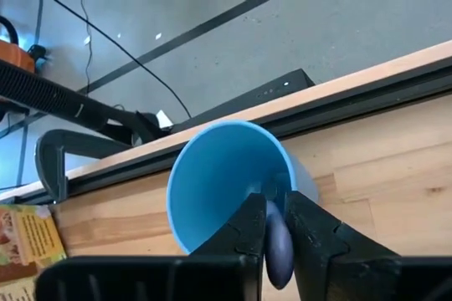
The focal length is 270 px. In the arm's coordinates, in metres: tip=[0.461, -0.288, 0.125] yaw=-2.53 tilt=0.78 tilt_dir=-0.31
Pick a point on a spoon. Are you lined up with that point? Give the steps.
Spoon: pixel (277, 238)
Going straight down, the gripper lands at: (345, 207)
Error right in the image ≈ 0.010 m, ignoring height (the point only appears left of the landing spot because of the viewpoint)
Error up in the image ≈ -0.014 m
Image right, in the arm's axes = (cos(yaw), sin(yaw)) = (cos(-2.53), sin(-2.53)) = (-0.819, -0.574)
Image up, in the arm's axes = (-sin(yaw), cos(yaw)) = (0.574, -0.819)
Move = error right · image right + error up · image up = 0.010 · (-0.819, -0.574) + (-0.014) · (0.574, -0.819) = (-0.016, 0.006) m
New position = tip + move = (0.461, -0.288) + (-0.016, 0.006) = (0.445, -0.282) m
Distance to move = √((-0.016)² + 0.006²) = 0.017 m
Lined up (within 0.02 m)? 0.017 < 0.02, so yes
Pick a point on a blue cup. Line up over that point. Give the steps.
Blue cup: pixel (225, 181)
Going straight down, the gripper lands at: (345, 207)
Error right in the image ≈ -0.064 m
Error up in the image ≈ 0.017 m
Image right, in the arm's axes = (cos(yaw), sin(yaw)) = (cos(-2.53), sin(-2.53)) = (-0.819, -0.574)
Image up, in the arm's axes = (-sin(yaw), cos(yaw)) = (0.574, -0.819)
Move = error right · image right + error up · image up = -0.064 · (-0.819, -0.574) + 0.017 · (0.574, -0.819) = (0.062, 0.023) m
New position = tip + move = (0.461, -0.288) + (0.062, 0.023) = (0.523, -0.265) m
Distance to move = √(0.062² + 0.023²) = 0.066 m
Lined up already (within 0.02 m)? 0.066 ≥ 0.02, so no
